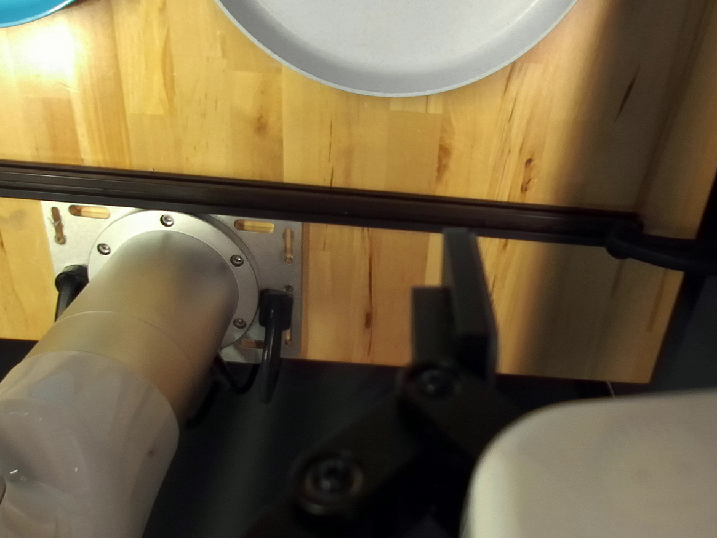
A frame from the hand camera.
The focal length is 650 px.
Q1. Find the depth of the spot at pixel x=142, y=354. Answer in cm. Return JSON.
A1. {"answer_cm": 35.9}

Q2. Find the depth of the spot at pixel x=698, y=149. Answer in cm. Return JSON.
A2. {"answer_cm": 42.5}

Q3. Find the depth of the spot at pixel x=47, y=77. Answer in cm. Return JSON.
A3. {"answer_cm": 43.9}

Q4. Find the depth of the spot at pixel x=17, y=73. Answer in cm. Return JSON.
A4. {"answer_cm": 43.9}

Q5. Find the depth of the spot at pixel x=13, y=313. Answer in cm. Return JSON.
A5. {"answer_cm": 53.6}

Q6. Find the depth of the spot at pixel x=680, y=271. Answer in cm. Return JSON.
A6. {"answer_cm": 42.2}

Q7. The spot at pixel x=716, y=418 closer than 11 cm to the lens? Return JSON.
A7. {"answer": true}

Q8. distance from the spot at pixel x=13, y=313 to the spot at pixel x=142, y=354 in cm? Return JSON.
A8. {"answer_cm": 23.7}

